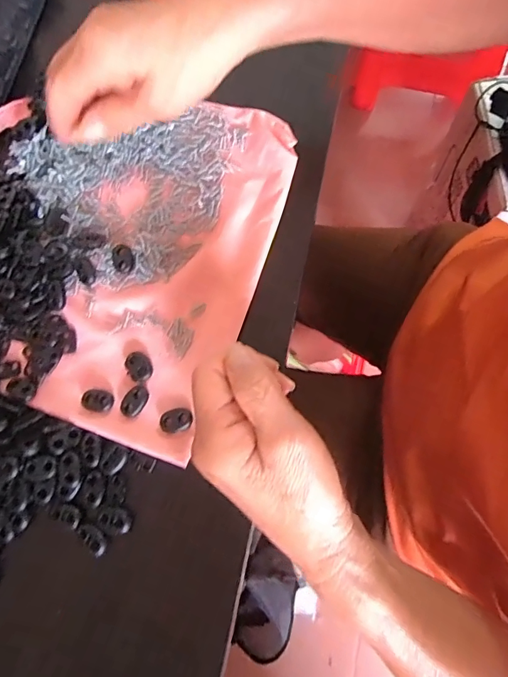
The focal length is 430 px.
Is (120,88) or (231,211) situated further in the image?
(231,211)

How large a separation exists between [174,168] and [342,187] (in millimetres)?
731

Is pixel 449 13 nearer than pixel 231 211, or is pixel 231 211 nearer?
pixel 449 13

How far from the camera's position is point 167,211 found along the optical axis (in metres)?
0.326

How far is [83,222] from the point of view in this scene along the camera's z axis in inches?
12.97

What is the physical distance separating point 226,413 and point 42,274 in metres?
0.190

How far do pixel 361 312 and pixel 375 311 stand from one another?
1.7cm

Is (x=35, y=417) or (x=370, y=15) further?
(x=35, y=417)

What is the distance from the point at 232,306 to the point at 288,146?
13.2cm

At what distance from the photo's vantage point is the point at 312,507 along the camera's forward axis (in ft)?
0.735

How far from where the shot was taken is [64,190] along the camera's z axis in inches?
13.14

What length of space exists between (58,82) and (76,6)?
0.926 ft

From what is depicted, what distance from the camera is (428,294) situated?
0.393m

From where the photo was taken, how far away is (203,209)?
32.1cm

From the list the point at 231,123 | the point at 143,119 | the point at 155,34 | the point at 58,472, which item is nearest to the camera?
the point at 155,34

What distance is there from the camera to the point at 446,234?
45.7cm

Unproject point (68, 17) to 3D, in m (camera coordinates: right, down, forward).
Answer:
(-0.192, -0.331, 0.406)

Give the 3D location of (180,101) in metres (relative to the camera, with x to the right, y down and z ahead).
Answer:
(-0.043, -0.141, 0.239)

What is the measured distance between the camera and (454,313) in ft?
1.174

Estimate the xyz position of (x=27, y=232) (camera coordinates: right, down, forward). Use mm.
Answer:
(-172, -83, 326)

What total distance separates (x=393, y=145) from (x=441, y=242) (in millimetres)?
574

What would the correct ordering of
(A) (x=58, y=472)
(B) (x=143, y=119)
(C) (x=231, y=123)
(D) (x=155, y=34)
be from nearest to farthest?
(D) (x=155, y=34), (B) (x=143, y=119), (A) (x=58, y=472), (C) (x=231, y=123)

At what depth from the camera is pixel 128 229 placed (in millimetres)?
328
